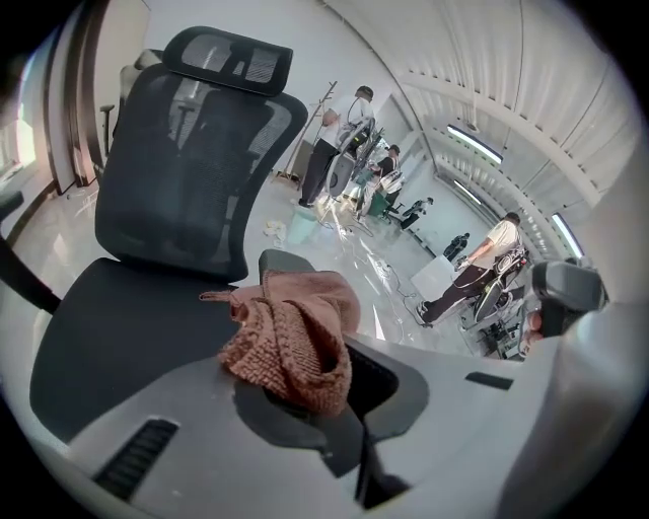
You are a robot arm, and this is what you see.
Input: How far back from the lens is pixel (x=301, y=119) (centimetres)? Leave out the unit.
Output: 34.2
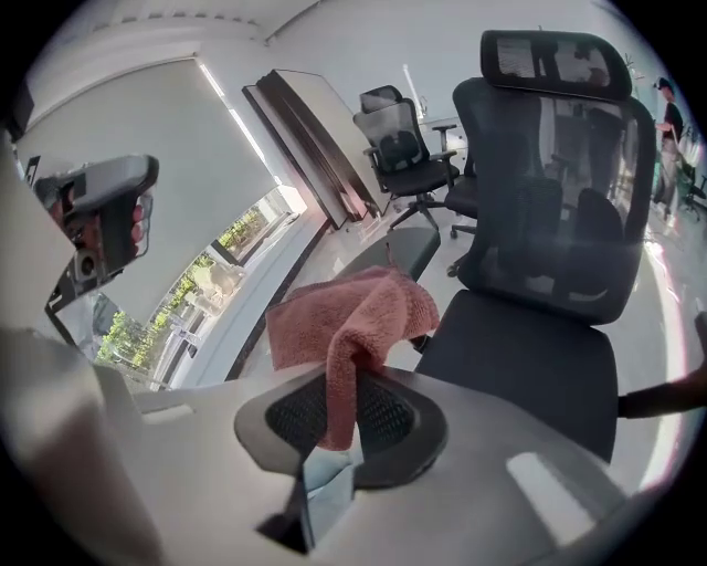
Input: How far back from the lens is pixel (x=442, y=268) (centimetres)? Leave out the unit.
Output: 101.7
